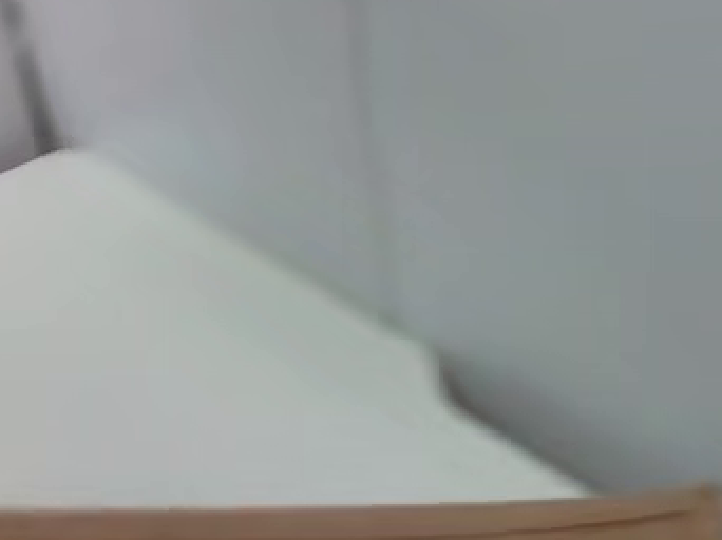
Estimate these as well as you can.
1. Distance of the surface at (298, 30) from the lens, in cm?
61.8
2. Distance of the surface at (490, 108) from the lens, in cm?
52.8
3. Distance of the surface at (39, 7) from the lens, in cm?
86.0
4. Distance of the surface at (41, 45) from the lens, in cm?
88.9
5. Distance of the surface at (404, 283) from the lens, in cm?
64.9
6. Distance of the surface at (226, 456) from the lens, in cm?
60.7
